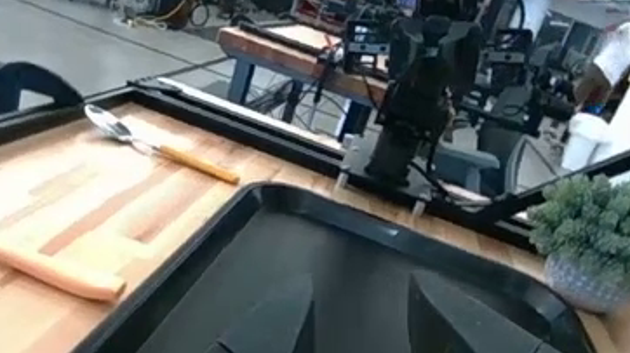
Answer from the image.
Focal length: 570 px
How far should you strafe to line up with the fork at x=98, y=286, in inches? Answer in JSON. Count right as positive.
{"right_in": -6.2}

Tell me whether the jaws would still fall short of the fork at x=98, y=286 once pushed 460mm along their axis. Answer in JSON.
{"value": false}

